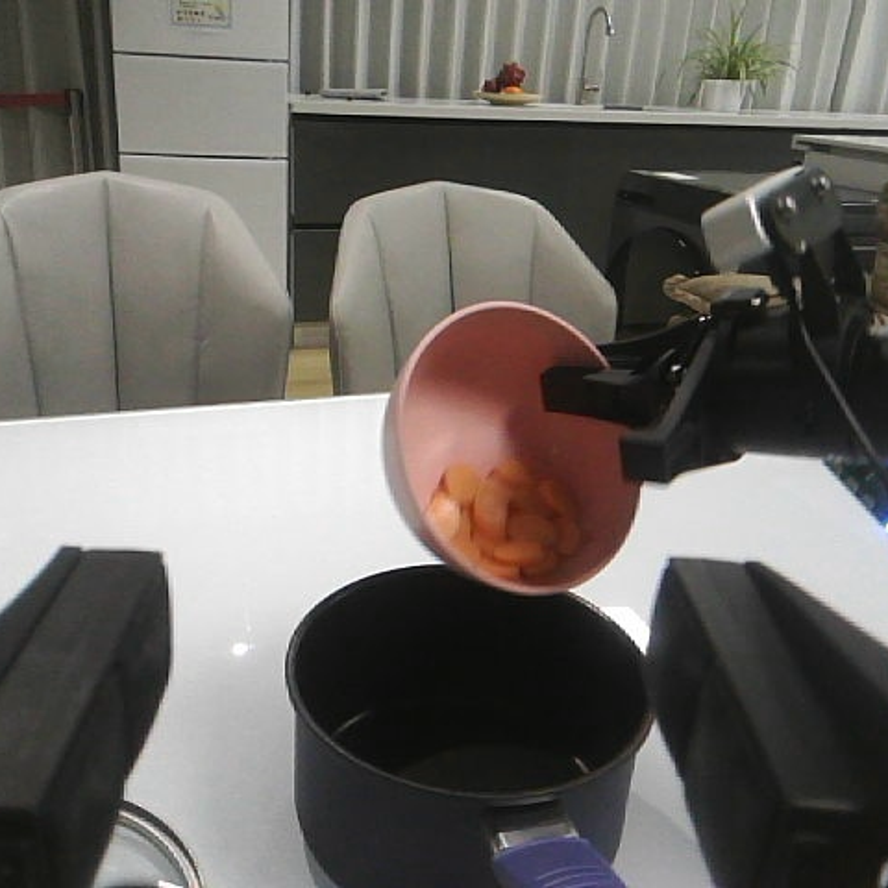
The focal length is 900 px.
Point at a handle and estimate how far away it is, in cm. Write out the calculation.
Pixel: (563, 861)
Edge pixels: (493, 862), (609, 862)
Apparent size = 609 - 493 = 116 px
Real size ≈ 4.2 cm
Distance = focal length · real size / apparent size = 900 · 4.2 / 116 = 32.6 cm
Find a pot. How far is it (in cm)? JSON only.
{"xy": [472, 720], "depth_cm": 50.1}
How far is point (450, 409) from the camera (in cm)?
43.7
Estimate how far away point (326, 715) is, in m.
0.47
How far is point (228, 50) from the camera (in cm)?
280.4
